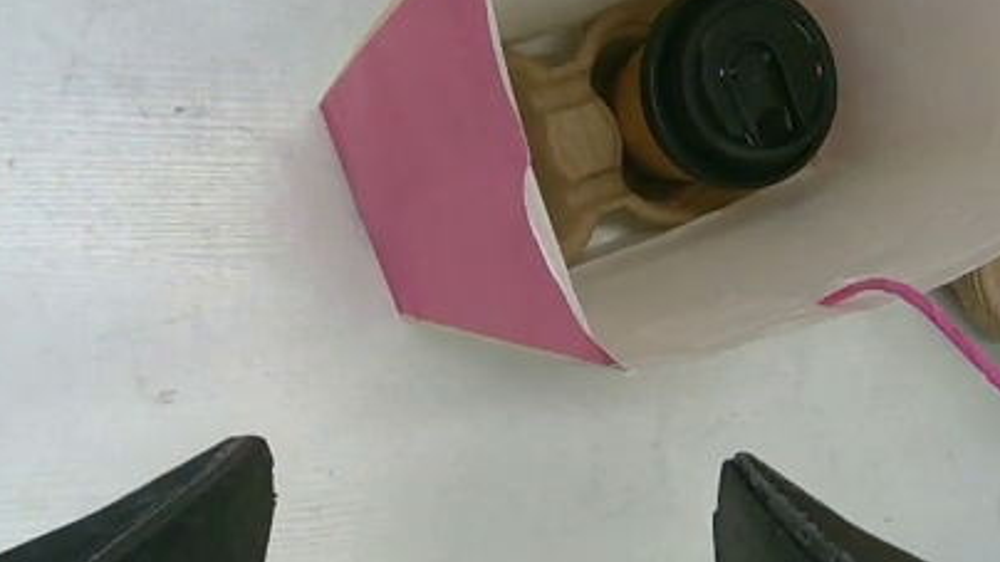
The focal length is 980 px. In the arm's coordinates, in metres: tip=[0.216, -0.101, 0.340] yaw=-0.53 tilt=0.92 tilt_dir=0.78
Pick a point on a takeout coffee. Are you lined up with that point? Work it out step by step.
Takeout coffee: at (733, 85)
Going straight down, the gripper lands at: (294, 384)
Offset right in the picture ≈ 0.165 m
Offset up in the picture ≈ 0.127 m
Picture right, in the arm's axes = (cos(yaw), sin(yaw)) = (cos(-0.53), sin(-0.53)) = (0.863, -0.506)
Picture up, in the arm's axes = (-sin(yaw), cos(yaw)) = (0.506, 0.863)
Move = offset right * picture right + offset up * picture up = 0.165 * (0.863, -0.506) + 0.127 * (0.506, 0.863) = (0.207, 0.026) m
Target = tip + move = (0.216, -0.101) + (0.207, 0.026) = (0.423, -0.075) m
Distance to move = sqrt(0.207^2 + 0.026^2) = 0.209 m
Lined up (within 0.02 m)? 0.209 >= 0.02, so no
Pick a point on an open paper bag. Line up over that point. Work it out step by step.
Open paper bag: at (974, 23)
Going straight down, the gripper lands at: (294, 384)
Offset right in the picture ≈ 0.220 m
Offset up in the picture ≈ 0.136 m
Picture right, in the arm's axes = (cos(yaw), sin(yaw)) = (cos(-0.53), sin(-0.53)) = (0.863, -0.506)
Picture up, in the arm's axes = (-sin(yaw), cos(yaw)) = (0.506, 0.863)
Move = offset right * picture right + offset up * picture up = 0.220 * (0.863, -0.506) + 0.136 * (0.506, 0.863) = (0.259, 0.006) m
Target = tip + move = (0.216, -0.101) + (0.259, 0.006) = (0.475, -0.095) m
Distance to move = sqrt(0.259^2 + 0.006^2) = 0.259 m
Lined up to begin with (within 0.02 m)? 0.259 >= 0.02, so no
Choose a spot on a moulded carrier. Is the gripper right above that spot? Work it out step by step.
Moulded carrier: at (577, 122)
Going straight down, the gripper lands at: (294, 384)
Offset right in the picture ≈ 0.123 m
Offset up in the picture ≈ 0.123 m
Picture right, in the arm's axes = (cos(yaw), sin(yaw)) = (cos(-0.53), sin(-0.53)) = (0.863, -0.506)
Picture up, in the arm's axes = (-sin(yaw), cos(yaw)) = (0.506, 0.863)
Move = offset right * picture right + offset up * picture up = 0.123 * (0.863, -0.506) + 0.123 * (0.506, 0.863) = (0.168, 0.044) m
Target = tip + move = (0.216, -0.101) + (0.168, 0.044) = (0.384, -0.057) m
Distance to move = sqrt(0.168^2 + 0.044^2) = 0.174 m
Lined up (within 0.02 m)? 0.174 >= 0.02, so no
